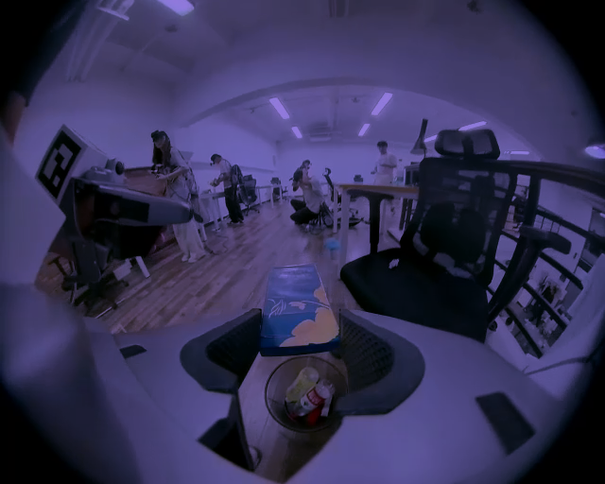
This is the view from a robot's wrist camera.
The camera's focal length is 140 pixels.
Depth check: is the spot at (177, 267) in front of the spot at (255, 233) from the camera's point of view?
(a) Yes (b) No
a

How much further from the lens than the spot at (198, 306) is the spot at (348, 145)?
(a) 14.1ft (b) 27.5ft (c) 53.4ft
a

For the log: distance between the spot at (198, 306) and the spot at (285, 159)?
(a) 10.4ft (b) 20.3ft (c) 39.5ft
b

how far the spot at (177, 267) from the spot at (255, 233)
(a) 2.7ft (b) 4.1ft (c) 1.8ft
b

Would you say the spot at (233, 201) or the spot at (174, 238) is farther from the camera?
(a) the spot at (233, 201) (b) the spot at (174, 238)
a

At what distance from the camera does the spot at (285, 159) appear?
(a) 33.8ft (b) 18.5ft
b

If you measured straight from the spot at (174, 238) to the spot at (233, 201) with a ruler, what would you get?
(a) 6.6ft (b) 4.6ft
b

